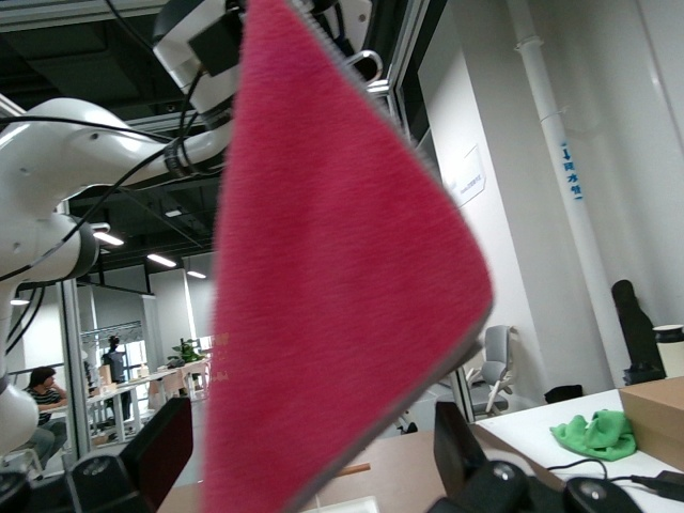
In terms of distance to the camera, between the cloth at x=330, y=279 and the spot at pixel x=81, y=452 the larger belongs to the spot at pixel x=81, y=452.
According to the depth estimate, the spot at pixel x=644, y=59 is 7.2 ft from the camera.
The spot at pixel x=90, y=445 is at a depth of 4.0 ft.
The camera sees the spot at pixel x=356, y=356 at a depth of 0.4 ft.
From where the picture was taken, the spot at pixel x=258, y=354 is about 0.4 ft away.
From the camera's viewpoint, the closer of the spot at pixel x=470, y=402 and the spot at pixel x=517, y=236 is the spot at pixel x=470, y=402.
